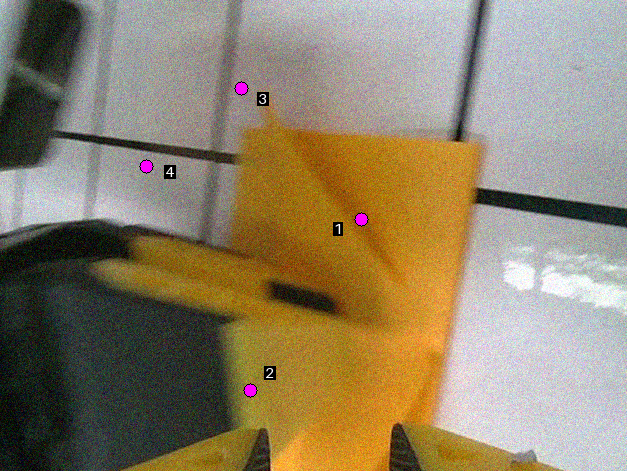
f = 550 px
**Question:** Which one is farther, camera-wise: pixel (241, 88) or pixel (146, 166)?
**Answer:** Pixel (146, 166)

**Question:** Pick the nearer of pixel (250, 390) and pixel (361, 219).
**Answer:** Pixel (250, 390)

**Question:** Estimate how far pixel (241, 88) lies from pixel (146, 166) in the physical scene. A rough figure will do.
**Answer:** 0.07 metres

